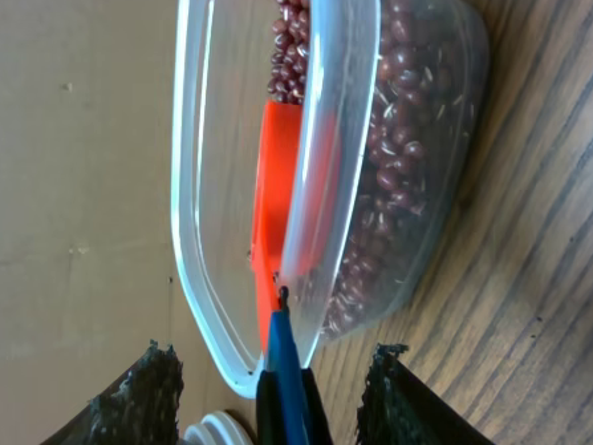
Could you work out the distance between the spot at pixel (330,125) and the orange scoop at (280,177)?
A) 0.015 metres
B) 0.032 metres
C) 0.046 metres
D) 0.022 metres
C) 0.046 metres
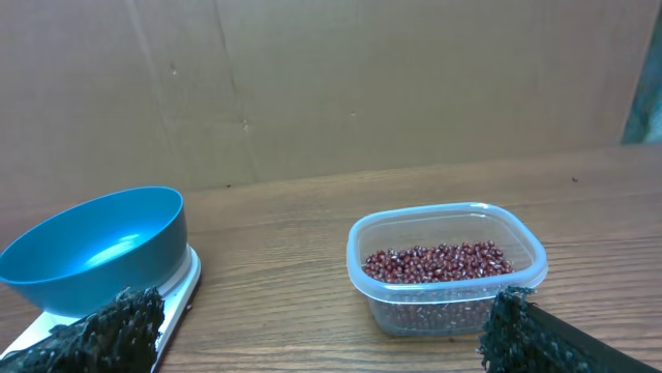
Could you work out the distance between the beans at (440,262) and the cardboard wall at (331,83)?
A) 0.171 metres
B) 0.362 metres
B) 0.362 metres
